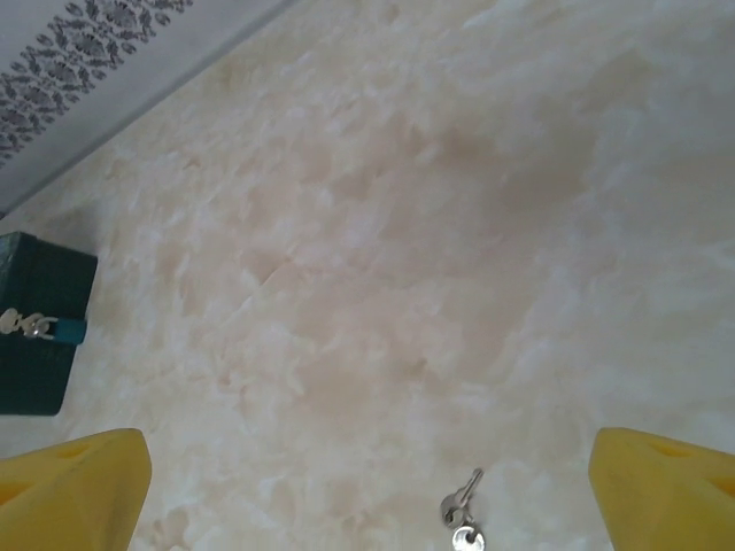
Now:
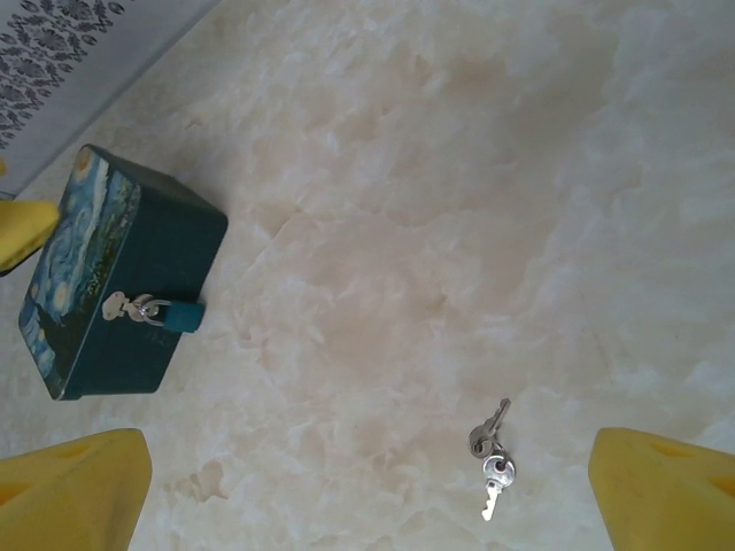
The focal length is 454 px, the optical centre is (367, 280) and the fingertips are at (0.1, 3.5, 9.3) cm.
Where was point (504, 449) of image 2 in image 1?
[475, 520]
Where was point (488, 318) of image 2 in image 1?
[466, 386]
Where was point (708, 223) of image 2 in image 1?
[677, 313]
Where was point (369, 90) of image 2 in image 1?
[365, 152]
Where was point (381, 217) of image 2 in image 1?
[369, 276]
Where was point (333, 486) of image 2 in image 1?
[301, 545]
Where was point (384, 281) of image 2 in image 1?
[367, 339]
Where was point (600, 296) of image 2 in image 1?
[573, 374]
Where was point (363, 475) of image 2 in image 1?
[332, 537]
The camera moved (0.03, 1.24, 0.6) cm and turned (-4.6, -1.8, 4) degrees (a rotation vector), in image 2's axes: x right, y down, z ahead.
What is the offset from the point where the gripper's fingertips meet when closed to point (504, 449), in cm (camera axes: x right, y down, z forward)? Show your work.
Same point in image 1: (475, 520)
Lens distortion: small, but the parallax is too slight for a reliable depth
Depth ≈ 20.8 cm
Right of the camera = (x − centre x) × depth / focal length = (504 − 367) × 20.8 / 454 = 6.3 cm
Down from the camera = (y − centre y) × depth / focal length = (449 − 280) × 20.8 / 454 = 7.7 cm
Offset = (right, down, depth) − fingertips = (6.3, 7.7, 20.8) − (0.1, 3.5, 9.3) = (6.2, 4.2, 11.5) cm
Between the fingers? no
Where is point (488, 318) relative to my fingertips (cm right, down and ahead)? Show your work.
Same point in image 1: (466, 386)
Lens distortion: small
Without the rotation = (466, 386) rotated by (4.6, 1.8, -4) degrees = (485, 341)
Shift in y = 341 − 318 = 23 px
Pixels from centre = 341 − 280 = 61 px
Depth = (focal length × move down − pixels from centre × move ahead) / shift = (454 × 1.24 − 61 × 0.6) / 23 = (562.96 − 36.6) / 23 = 526.36 / 23 = 22.9 cm
Right of the camera = (x − centre x) × depth / focal length = (488 − 367) × 22.9 / 454 = 6.1 cm
Down from the camera = (y − centre y) × depth / focal length = (318 − 280) × 22.9 / 454 = 1.9 cm
Offset = (right, down, depth) − fingertips = (6.1, 1.9, 22.9) − (0.1, 3.5, 9.3) = (6.0, -1.6, 13.6) cm
Between the fingers? no
